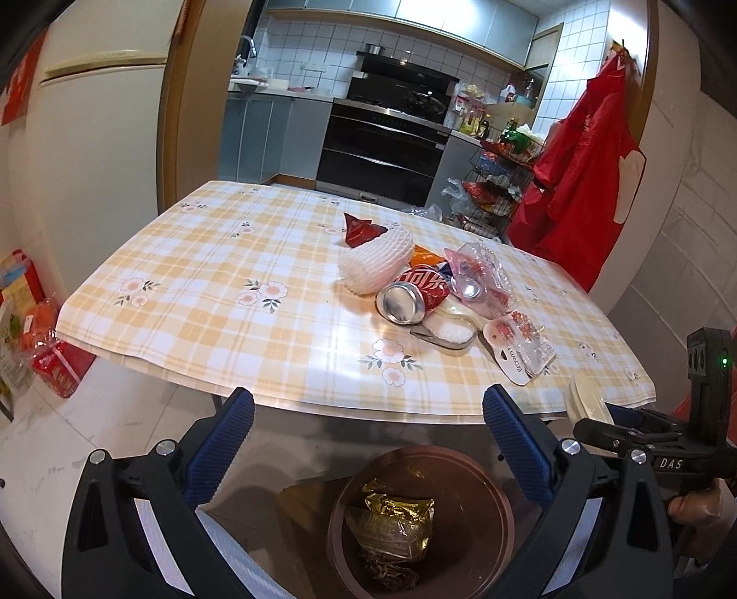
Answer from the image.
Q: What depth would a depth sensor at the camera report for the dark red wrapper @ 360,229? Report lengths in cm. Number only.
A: 50.7
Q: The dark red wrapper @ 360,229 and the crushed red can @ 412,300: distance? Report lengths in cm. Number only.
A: 22.2
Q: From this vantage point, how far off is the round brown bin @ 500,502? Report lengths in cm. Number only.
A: 30.6
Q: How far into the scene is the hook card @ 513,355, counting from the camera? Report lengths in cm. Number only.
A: 37.2
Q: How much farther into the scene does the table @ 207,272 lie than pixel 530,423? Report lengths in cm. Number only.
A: 28.1
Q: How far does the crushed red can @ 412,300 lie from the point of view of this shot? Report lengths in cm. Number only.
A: 34.2
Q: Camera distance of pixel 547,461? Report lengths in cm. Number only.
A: 5.9
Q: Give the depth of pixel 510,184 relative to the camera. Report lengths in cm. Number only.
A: 139.7
